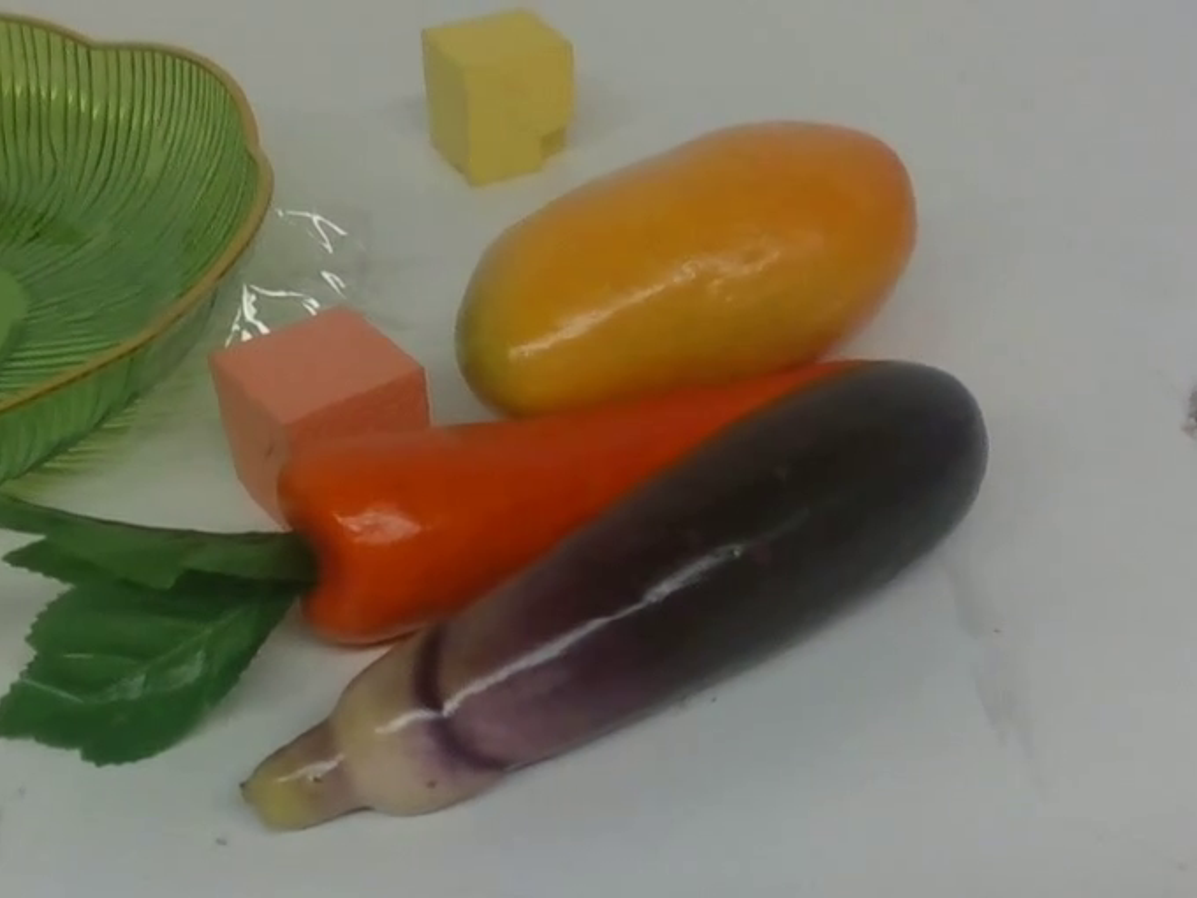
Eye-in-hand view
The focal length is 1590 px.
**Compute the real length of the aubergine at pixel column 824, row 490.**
16.3 cm

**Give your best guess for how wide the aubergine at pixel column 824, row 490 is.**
3.6 cm

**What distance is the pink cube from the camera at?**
34.5 cm

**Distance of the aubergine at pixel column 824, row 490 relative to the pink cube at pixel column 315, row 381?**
11.4 cm

